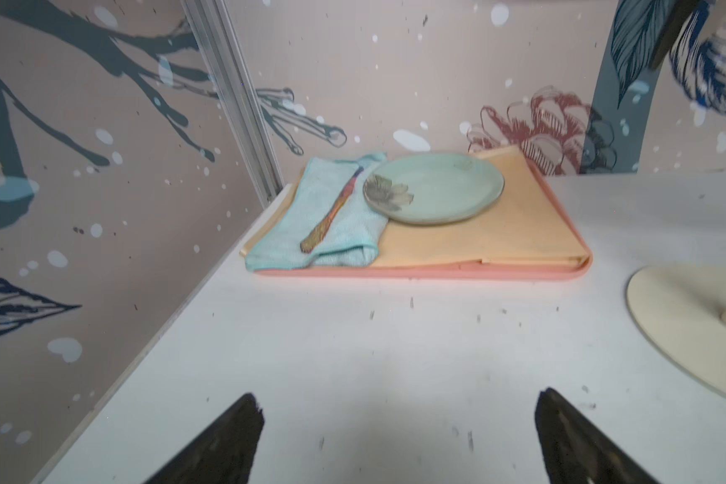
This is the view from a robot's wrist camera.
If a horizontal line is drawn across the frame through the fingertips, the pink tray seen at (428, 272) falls above it.
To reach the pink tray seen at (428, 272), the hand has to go right.
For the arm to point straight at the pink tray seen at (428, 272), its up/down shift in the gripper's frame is 7 centimeters down.
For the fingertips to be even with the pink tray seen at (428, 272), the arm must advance 19 centimeters.
